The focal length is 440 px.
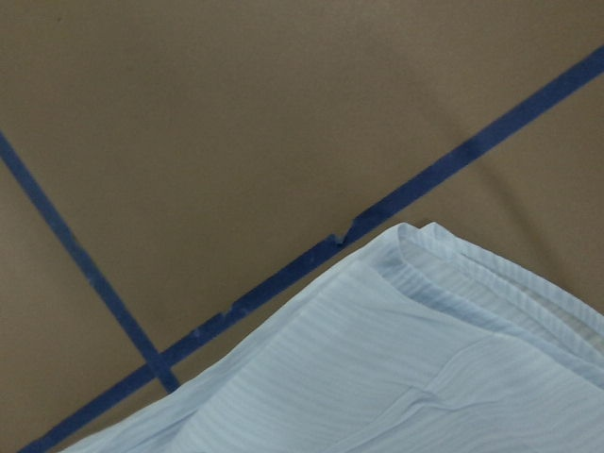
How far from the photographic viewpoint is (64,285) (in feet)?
0.804

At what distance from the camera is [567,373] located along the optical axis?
201mm

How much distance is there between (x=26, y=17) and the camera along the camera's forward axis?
23.7 centimetres

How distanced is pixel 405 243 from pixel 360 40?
9.9cm

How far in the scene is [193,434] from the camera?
0.237m

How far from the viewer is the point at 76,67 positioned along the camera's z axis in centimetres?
23.3

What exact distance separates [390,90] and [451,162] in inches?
1.75

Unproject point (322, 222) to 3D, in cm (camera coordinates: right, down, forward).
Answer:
(0.9, -0.1, 21.6)

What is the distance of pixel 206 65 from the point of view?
8.67 inches

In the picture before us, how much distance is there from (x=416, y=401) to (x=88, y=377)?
18.1 cm

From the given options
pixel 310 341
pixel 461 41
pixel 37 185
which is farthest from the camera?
pixel 37 185

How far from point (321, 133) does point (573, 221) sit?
0.400 feet

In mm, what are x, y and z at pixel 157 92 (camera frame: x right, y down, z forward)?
(-76, -69, 226)

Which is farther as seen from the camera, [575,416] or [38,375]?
[38,375]

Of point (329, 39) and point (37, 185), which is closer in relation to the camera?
point (329, 39)

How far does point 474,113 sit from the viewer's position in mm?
199

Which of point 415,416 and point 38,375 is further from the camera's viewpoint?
point 38,375

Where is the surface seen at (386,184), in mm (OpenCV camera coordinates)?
(40, -19, 209)

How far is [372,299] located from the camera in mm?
213

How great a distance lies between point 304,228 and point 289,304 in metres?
0.039

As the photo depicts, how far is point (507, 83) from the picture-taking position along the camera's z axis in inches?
7.71

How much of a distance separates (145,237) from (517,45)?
0.668ft

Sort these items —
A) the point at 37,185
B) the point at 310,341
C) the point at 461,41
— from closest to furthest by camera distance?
the point at 461,41, the point at 310,341, the point at 37,185
